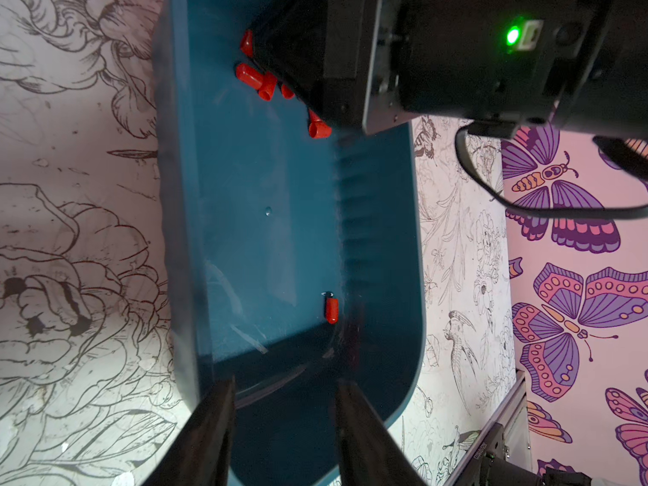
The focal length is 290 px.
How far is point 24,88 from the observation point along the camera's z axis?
0.10 meters

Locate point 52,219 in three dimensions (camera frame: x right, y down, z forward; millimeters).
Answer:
(-115, -9, 107)

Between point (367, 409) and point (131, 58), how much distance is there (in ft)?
0.58

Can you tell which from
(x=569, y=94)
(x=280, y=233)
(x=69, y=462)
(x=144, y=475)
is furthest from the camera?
(x=280, y=233)

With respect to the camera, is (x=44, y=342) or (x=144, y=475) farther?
(x=144, y=475)

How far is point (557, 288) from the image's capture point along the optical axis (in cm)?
64.3

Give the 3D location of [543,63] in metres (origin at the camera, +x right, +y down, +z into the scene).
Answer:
(0.060, -0.047, 0.088)

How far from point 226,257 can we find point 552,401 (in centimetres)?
76.9

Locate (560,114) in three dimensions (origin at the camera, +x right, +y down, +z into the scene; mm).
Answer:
(69, -36, 95)

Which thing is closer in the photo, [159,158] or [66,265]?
[66,265]

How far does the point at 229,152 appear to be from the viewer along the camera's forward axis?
167mm

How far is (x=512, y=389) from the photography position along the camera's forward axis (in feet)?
2.04

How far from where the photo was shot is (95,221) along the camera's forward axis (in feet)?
0.39

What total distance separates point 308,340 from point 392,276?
74 millimetres

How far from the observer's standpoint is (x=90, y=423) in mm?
116

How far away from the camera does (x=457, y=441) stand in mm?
414

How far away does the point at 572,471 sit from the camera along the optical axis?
2.128 feet

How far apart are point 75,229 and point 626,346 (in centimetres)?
81.3

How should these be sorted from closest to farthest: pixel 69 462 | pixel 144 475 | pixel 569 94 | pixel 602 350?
1. pixel 569 94
2. pixel 69 462
3. pixel 144 475
4. pixel 602 350

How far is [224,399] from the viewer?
0.08m

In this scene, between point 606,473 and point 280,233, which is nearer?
point 280,233

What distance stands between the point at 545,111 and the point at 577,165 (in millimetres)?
659

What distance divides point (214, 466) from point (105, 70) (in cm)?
15.9
